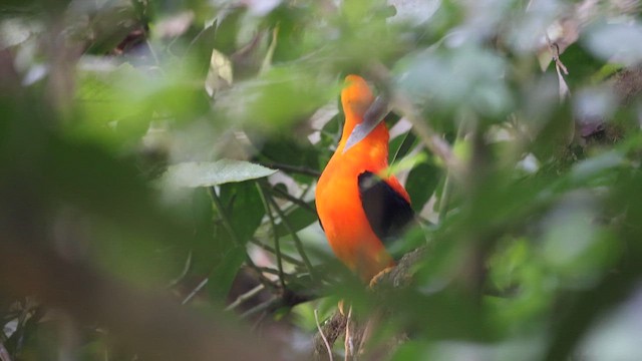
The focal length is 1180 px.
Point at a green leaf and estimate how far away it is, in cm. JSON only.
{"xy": [213, 172], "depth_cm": 118.3}
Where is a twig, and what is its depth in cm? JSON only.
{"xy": [274, 233], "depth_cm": 159.6}
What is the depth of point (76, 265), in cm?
67.6
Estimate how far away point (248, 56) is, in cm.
162.5
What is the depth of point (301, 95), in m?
0.880
